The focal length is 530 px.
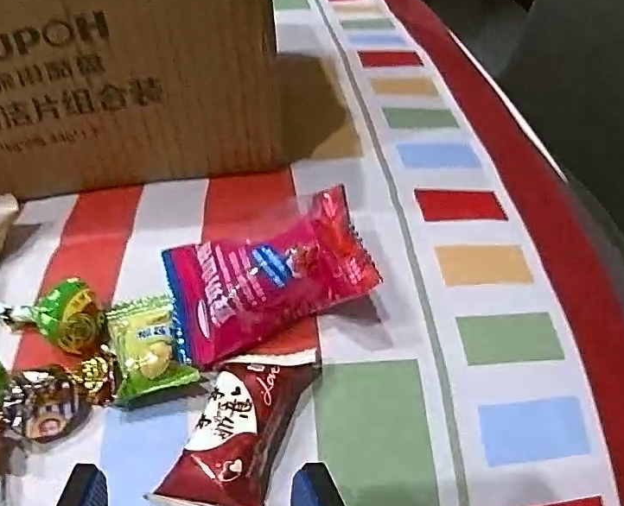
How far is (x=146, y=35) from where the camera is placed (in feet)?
0.62

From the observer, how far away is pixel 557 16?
61.8cm

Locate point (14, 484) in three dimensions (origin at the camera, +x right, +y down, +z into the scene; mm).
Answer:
(-95, 75, 142)

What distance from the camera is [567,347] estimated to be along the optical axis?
0.611 feet

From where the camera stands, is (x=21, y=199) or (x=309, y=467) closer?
(x=309, y=467)

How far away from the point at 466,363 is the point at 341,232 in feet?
0.21

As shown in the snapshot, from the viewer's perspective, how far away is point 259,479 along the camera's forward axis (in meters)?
0.14

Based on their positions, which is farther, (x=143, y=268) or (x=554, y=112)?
(x=554, y=112)

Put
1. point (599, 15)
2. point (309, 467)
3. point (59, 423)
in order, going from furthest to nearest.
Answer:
point (599, 15) > point (59, 423) > point (309, 467)

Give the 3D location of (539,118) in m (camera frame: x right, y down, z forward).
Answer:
(0.334, -0.200, 0.708)

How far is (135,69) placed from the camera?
199 millimetres

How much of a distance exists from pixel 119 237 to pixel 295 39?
22.1 cm

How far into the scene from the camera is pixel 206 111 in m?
0.22

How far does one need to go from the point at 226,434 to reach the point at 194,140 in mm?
139

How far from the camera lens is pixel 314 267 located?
0.570ft

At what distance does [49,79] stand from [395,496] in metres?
0.20

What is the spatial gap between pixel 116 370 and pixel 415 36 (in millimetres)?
324

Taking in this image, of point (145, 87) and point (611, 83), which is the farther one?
point (611, 83)

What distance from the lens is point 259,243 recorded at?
17.9cm

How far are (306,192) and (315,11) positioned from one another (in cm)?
24.3

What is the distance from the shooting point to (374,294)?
0.662ft

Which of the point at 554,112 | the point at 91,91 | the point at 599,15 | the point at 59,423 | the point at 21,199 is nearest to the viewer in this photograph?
the point at 59,423

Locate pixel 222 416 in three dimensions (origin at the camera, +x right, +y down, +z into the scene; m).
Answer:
(-0.025, 0.046, 0.144)
